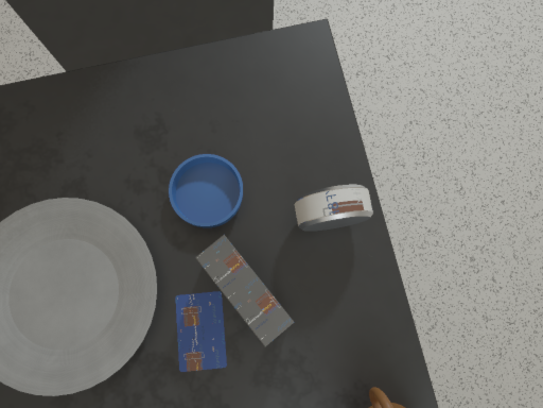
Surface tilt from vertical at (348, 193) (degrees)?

74 deg

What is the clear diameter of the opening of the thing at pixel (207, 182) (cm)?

8 cm

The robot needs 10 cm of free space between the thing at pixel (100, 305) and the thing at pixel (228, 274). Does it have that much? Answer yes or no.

no

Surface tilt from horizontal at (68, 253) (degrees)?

0 deg

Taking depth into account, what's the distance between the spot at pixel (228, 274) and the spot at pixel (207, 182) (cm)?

14 cm

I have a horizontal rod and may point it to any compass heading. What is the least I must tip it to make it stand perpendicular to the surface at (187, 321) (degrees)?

90 deg

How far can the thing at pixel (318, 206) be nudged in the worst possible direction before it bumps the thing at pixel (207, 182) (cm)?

6 cm

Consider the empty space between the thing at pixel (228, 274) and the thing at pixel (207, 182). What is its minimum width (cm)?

2 cm

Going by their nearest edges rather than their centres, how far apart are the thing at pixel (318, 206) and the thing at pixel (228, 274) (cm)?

7 cm

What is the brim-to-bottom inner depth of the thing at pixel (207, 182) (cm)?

2 cm

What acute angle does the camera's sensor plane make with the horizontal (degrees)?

12 deg

